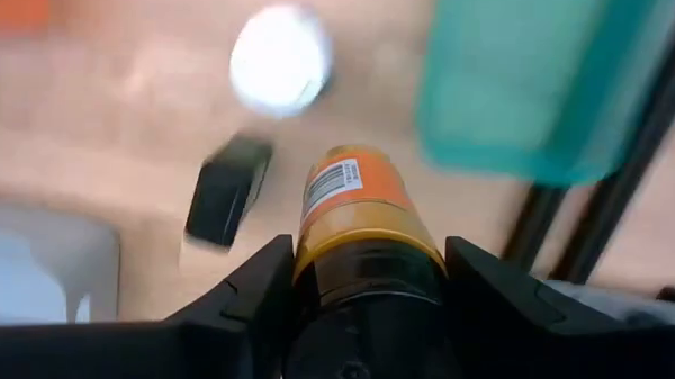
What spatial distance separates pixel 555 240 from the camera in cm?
32.1

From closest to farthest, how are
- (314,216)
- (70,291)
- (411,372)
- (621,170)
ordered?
1. (411,372)
2. (314,216)
3. (70,291)
4. (621,170)

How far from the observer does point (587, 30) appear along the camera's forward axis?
0.261 metres

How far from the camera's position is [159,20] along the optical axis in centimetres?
25.7

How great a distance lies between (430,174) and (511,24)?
125mm

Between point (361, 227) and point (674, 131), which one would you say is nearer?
point (361, 227)

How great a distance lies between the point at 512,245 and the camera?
31.8 centimetres

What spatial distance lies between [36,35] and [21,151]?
9.3 cm

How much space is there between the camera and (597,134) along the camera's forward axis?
0.825 ft

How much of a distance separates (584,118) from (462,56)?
10.0 cm

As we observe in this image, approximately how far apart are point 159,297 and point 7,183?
0.511ft

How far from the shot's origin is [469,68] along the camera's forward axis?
0.271 metres

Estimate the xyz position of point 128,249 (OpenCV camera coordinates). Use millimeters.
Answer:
(-186, 53, 322)

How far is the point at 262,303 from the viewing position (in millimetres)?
66

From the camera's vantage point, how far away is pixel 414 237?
86mm

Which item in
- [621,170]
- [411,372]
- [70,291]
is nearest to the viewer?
[411,372]

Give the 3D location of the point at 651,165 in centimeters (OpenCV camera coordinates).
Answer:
(25.5, -1.9, 29.2)

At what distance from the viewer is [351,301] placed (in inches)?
2.75

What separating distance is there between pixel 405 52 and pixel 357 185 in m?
0.193

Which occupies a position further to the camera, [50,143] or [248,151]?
[50,143]

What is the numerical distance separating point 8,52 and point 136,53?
9.3cm

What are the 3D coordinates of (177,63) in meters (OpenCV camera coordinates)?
(-0.119, -0.093, 0.267)
